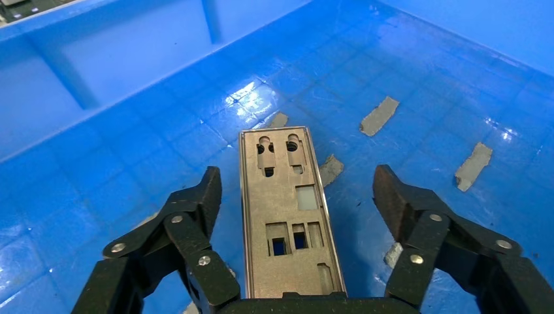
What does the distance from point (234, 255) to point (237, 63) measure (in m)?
0.191

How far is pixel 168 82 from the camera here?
0.897 ft

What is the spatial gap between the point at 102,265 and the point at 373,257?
148mm

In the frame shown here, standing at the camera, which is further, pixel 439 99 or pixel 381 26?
pixel 381 26

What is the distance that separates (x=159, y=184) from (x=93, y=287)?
133 mm

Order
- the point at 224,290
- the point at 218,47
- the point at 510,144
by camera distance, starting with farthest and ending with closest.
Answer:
the point at 218,47, the point at 510,144, the point at 224,290

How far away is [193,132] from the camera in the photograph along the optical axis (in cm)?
23.7

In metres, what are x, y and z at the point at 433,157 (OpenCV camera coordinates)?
(0.120, -0.002, 0.218)

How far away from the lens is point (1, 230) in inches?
7.50

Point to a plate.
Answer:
[288, 216]

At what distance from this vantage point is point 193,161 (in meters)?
0.221

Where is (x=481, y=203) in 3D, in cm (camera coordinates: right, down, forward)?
(14.2, 3.0, 19.7)

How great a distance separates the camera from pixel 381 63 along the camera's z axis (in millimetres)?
282

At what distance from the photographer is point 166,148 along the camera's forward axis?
0.749ft

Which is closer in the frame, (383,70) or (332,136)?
(332,136)

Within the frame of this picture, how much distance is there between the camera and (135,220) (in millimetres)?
193

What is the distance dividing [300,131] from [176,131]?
0.107m

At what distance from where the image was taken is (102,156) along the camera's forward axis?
0.225 metres
